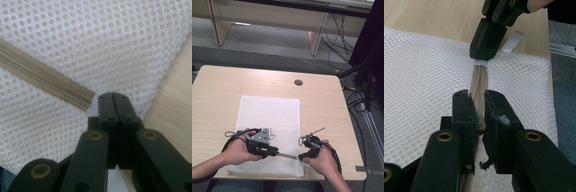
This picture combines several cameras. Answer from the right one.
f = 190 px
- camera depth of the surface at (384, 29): 8.0 inches.
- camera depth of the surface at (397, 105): 6.4 inches.
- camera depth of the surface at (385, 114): 6.2 inches.
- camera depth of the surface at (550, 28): 60.2 inches.
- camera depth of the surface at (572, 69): 51.8 inches.
